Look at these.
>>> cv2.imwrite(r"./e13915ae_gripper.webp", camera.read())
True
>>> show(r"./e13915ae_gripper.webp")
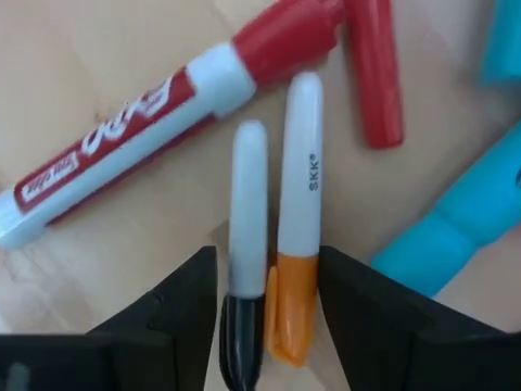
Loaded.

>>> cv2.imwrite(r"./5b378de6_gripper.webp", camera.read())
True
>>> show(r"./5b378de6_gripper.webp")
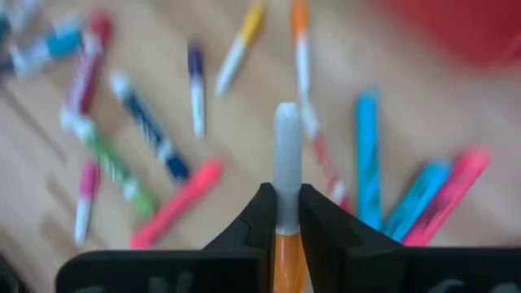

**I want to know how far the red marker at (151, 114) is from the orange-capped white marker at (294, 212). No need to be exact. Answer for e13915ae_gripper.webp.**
Roughly 5cm

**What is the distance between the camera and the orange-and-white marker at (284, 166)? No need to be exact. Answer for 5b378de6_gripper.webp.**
Roughly 10cm

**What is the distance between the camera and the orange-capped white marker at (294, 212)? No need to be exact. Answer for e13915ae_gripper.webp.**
Roughly 10cm

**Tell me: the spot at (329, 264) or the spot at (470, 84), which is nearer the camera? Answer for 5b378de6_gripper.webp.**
The spot at (329, 264)

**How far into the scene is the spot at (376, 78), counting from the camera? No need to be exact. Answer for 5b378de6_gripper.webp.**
Roughly 23cm

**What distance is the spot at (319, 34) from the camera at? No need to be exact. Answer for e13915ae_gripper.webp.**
Roughly 9cm

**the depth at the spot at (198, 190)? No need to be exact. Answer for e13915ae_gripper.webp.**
Roughly 11cm

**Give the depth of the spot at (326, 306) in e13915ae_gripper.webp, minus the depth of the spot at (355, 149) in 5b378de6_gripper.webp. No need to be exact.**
-14cm

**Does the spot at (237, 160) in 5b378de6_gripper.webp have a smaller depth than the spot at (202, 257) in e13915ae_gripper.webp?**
No

